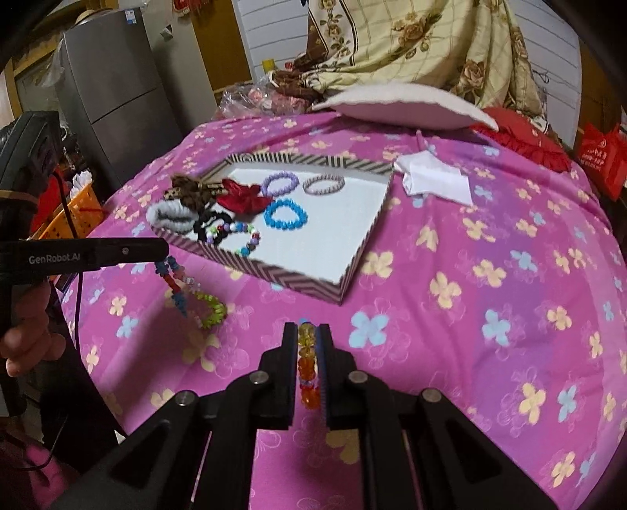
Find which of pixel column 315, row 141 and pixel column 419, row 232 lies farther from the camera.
pixel column 315, row 141

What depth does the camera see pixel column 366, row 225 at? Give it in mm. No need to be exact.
287

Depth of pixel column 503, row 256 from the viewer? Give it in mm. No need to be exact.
220

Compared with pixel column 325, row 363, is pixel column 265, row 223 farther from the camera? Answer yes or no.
Yes.

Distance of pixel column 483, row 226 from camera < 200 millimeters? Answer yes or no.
No.

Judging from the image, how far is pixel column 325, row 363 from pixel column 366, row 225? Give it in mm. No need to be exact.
228

